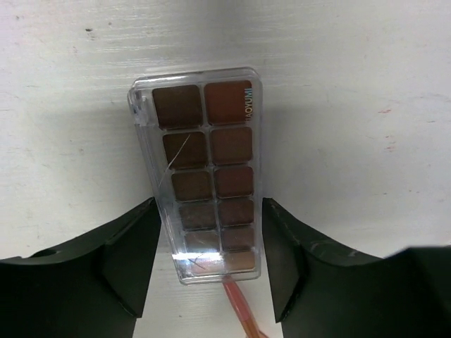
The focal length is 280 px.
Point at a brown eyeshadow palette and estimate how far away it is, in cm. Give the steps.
Position in the image: (204, 172)
Opposite edges: (152, 182), (259, 172)
Apparent span = √((259 - 152)² + (182 - 172)²) = 107 px
Real span ≈ 5.2 cm
Depth = focal length · real span / apparent span = 280 · 5.2 / 107 = 13.6 cm
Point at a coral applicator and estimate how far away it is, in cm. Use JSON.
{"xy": [241, 313], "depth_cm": 21.7}
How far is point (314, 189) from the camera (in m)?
0.151
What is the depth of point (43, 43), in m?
0.102
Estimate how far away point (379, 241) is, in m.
0.180
